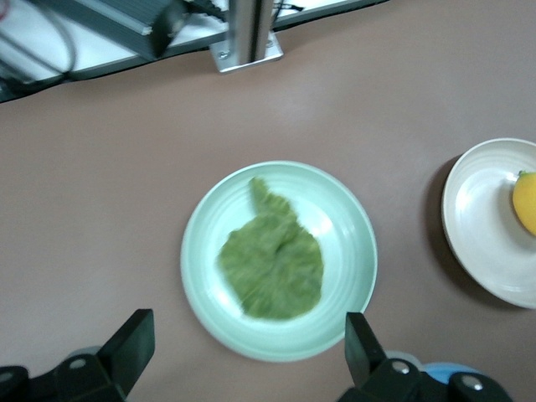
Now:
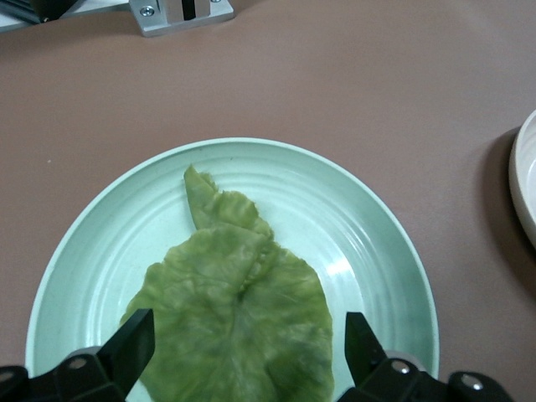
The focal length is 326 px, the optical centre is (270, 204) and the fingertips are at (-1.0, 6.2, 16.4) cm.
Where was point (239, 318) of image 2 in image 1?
[277, 260]
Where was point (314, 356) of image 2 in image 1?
[312, 282]
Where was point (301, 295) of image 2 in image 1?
[309, 252]
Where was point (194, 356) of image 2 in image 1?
[255, 276]
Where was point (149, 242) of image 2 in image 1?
[230, 218]
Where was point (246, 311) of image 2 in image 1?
[281, 257]
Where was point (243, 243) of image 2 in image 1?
[281, 223]
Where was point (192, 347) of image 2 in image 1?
[254, 272]
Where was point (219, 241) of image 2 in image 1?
[269, 221]
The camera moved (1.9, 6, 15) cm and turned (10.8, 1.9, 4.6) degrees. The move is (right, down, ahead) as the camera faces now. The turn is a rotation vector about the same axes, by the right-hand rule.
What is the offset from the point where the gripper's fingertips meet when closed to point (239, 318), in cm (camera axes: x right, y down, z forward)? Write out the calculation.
Match in image 1: (277, 260)
Lens distortion: small
Corrected for the turn = (277, 260) rotated by (-10.8, -1.9, -4.6) degrees = (274, 326)
Parallax in x = 274 - 239 = 35 px
Pixels from centre = 274 - 270 = 4 px
Depth = (focal length * move right - pixels from centre * move ahead) / parallax = (326 * 1.9 - 4 * 15) / 35 = (619.4 - 60) / 35 = 559.4 / 35 = 16.0 cm
Right of the camera = (x - centre x) * depth / focal length = (239 - 270) * 16.0 / 326 = -1.5 cm
Down from the camera = (y - centre y) * depth / focal length = (318 - 204) * 16.0 / 326 = 5.6 cm
From the fingertips = (right, down, depth) - fingertips = (-1.5, 5.6, 16.0) - (-1.0, 6.2, 16.4) = (-0.5, -0.6, -0.4) cm
Between the fingers? yes
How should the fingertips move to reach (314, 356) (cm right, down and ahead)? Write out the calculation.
Match in image 1: (312, 282)
Lens distortion: small
Corrected for the turn = (312, 282) rotated by (-10.8, -1.9, -4.6) degrees = (312, 347)
Parallax in y = 347 - 356 = -9 px, too small to triangulate
Depth by eye: about 16.6 cm
Right of the camera = (x - centre x) * depth / focal length = (314 - 270) * 16.6 / 326 = 2.2 cm
Down from the camera = (y - centre y) * depth / focal length = (356 - 204) * 16.6 / 326 = 7.7 cm
From the fingertips = (right, down, depth) - fingertips = (2.2, 7.7, 16.6) - (-1.0, 6.2, 16.4) = (3.2, 1.5, 0.2) cm
Between the fingers? maybe
